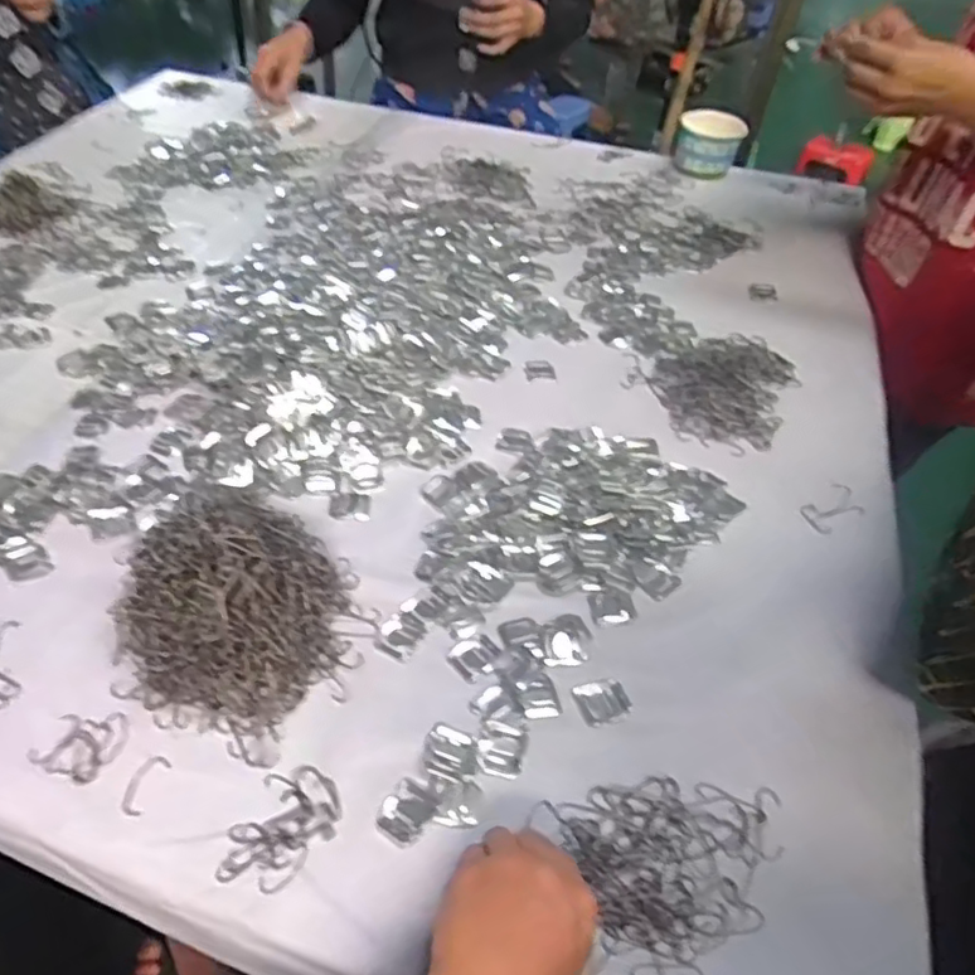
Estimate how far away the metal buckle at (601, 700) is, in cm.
55.8
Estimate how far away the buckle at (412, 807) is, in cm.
49.0
